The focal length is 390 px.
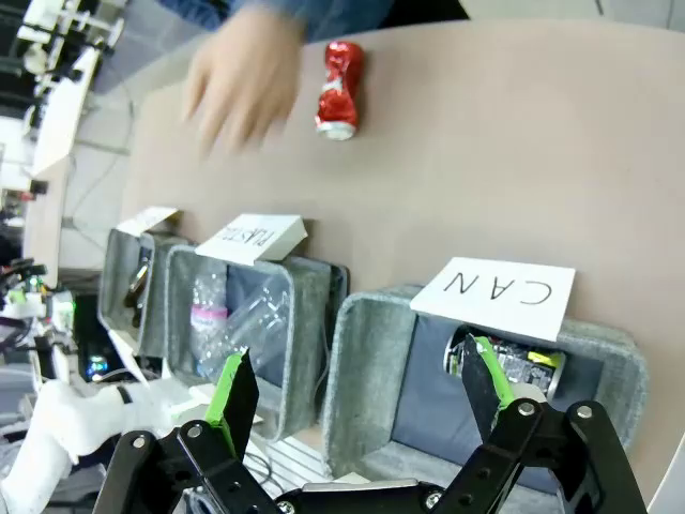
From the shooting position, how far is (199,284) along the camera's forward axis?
582 mm

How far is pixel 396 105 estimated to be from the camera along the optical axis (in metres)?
0.436

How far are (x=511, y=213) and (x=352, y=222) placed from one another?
20.0cm

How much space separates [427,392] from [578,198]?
0.245 metres

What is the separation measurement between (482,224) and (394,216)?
108 millimetres

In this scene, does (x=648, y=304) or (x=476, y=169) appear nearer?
(x=648, y=304)

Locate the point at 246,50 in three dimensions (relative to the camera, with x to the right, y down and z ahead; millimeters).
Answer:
(-78, -191, 304)

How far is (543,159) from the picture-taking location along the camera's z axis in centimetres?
31.1

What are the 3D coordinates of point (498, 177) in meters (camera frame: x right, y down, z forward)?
(0.157, -0.086, 0.346)

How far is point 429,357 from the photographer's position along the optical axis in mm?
391

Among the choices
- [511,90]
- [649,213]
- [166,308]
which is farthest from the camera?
[166,308]

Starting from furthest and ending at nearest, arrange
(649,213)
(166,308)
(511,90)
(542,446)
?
(166,308), (511,90), (649,213), (542,446)

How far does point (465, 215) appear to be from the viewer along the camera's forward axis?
374 mm

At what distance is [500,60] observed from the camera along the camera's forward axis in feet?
1.095

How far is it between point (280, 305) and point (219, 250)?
0.125m

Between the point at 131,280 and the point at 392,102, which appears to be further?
the point at 131,280

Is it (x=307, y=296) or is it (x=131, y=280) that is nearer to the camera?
(x=307, y=296)

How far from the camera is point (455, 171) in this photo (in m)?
0.381

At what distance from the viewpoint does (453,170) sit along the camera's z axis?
0.382 metres

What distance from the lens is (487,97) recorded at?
0.351 meters

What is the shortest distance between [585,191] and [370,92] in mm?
293

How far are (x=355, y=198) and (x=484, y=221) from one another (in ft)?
0.568

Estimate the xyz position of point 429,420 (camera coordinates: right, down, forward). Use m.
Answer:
(0.101, 0.163, 0.387)
